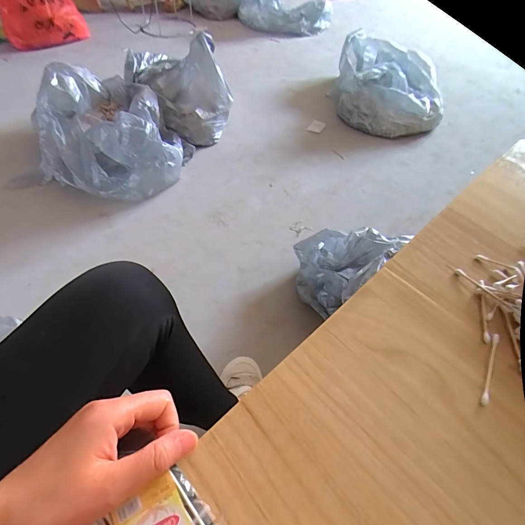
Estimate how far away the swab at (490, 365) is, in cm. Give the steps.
Endpoints: (496, 333), (483, 406)
Actual size ≈ 6.3 cm
Size in pixels = √((496 - 483)² + (406 - 333)²) = 74 px
Focal length ≈ 330 px
Distance from the camera = focal length · actual size / size in pixels = 330 · 6.3 / 74 = 28.1 cm
